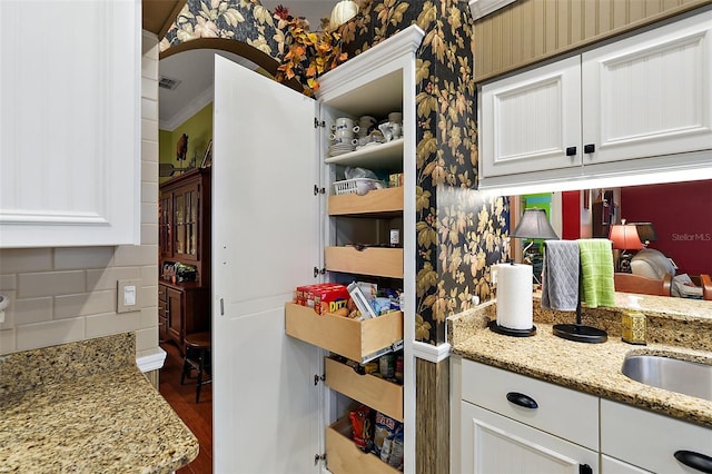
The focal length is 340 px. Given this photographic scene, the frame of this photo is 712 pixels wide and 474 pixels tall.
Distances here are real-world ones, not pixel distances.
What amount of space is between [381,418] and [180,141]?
3.99 m

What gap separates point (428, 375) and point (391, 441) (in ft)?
1.66

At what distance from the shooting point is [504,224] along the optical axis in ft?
6.20

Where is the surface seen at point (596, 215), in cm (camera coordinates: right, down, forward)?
(119, -11, 168)

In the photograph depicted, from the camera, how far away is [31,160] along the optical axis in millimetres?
765

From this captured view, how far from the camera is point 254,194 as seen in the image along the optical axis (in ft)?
5.07

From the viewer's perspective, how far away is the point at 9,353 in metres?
1.01

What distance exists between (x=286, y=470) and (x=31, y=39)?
191 centimetres

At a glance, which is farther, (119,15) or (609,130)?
(609,130)

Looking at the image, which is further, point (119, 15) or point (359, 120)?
point (359, 120)

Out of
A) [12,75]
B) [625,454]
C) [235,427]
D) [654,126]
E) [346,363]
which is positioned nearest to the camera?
[12,75]

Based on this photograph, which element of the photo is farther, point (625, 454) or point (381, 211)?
point (381, 211)

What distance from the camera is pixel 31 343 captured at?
1.05 m

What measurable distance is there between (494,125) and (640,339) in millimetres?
1087

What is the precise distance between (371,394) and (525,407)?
2.30 feet

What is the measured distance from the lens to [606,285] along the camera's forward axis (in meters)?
1.46

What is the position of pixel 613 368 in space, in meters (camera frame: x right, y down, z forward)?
(0.87, 0.45, 1.15)

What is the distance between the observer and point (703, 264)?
1.45 metres

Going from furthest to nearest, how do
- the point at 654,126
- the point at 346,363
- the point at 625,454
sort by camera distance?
the point at 346,363, the point at 654,126, the point at 625,454

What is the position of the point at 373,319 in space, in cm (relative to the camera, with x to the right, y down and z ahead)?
(7, 35, 141)

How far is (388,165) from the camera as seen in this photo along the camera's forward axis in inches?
82.0

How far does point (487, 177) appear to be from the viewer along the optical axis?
1625 millimetres

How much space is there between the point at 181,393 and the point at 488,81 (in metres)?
3.28
